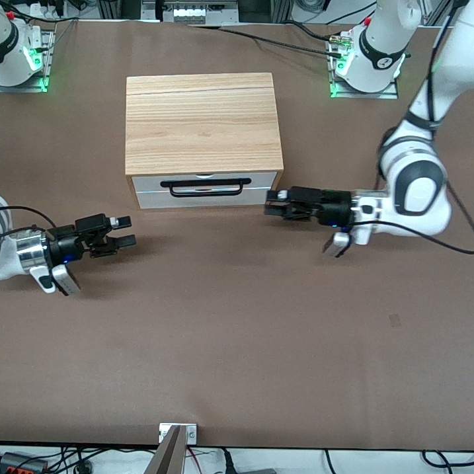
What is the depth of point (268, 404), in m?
0.99
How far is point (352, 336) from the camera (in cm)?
103.2
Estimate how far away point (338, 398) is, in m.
0.99
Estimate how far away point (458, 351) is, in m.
1.02
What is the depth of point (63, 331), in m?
1.04
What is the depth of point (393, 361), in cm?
101.4
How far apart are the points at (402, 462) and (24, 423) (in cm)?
84.8
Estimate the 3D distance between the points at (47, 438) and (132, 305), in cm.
34.8
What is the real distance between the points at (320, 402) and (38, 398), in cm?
64.7
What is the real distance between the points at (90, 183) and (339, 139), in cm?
70.2
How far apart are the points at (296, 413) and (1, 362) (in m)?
0.69
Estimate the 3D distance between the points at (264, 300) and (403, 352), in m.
0.34
